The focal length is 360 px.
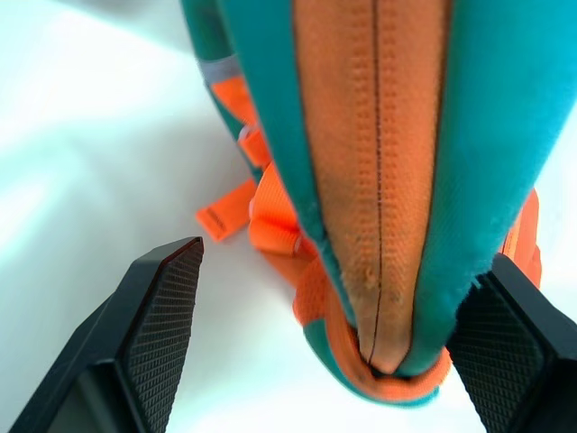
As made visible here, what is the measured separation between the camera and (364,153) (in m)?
0.06

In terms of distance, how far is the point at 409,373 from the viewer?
0.09 meters

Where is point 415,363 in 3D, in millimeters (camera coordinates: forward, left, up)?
(82, -31, -34)

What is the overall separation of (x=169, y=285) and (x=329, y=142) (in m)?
0.04

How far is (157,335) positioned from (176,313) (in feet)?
0.04

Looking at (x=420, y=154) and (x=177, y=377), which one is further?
(x=177, y=377)

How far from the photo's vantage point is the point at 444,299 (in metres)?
0.07

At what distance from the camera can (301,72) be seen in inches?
2.12

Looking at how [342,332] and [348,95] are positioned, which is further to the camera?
[342,332]

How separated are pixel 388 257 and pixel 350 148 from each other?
0.02 metres

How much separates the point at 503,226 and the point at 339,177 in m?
0.03

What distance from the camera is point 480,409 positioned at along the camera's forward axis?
0.07 meters

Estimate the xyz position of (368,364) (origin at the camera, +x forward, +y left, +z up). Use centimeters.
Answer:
(8.6, -2.1, -3.6)

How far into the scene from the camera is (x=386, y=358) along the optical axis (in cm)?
8.1

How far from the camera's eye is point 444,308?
6.7 centimetres

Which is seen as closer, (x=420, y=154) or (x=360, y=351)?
(x=420, y=154)

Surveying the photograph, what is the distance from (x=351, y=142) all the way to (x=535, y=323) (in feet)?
0.15

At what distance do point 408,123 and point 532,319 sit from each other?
0.04 m

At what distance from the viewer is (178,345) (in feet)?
0.27

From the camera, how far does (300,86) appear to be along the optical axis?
0.06 meters

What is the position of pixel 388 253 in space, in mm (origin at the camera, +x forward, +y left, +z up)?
(59, -17, -6)
